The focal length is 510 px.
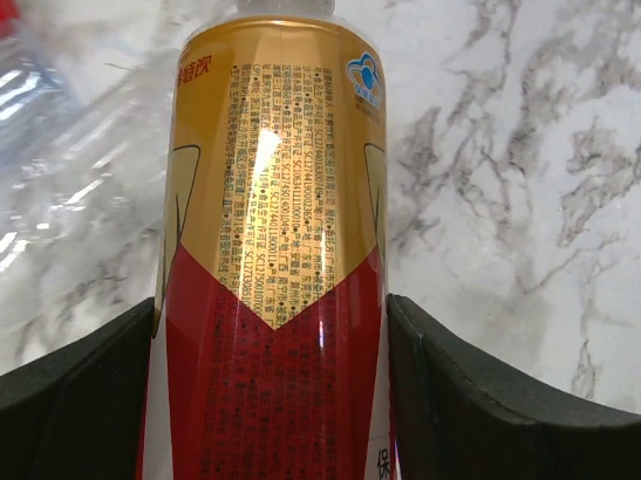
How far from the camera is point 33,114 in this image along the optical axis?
0.894 feet

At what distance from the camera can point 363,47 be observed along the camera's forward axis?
0.140 m

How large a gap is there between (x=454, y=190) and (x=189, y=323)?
19.8 cm

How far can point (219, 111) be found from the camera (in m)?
0.126

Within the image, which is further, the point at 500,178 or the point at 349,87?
the point at 500,178

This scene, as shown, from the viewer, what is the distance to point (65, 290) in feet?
0.858

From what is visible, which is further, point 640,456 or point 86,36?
point 86,36

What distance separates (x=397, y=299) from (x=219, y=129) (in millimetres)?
65

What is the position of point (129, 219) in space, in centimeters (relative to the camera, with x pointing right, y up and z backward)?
(-10.2, 1.1, -26.8)

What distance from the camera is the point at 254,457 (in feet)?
0.346

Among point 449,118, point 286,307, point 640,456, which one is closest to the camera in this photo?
point 640,456

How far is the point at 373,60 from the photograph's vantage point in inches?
5.57

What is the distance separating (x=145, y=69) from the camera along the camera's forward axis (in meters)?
0.279

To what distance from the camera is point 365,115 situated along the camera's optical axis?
0.441 feet

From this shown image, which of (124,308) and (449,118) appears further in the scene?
(449,118)

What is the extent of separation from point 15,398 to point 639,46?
0.342 metres

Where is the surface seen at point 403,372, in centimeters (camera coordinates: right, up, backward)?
(1.9, -3.0, -11.7)

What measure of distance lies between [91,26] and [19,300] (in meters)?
0.157

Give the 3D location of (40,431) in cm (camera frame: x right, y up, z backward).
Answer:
(-4.1, -2.8, -7.2)

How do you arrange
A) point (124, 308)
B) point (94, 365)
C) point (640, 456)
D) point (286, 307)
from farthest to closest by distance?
1. point (124, 308)
2. point (286, 307)
3. point (94, 365)
4. point (640, 456)

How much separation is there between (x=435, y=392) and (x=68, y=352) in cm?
7.1

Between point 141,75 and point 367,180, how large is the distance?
0.660 ft

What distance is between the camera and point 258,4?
148mm
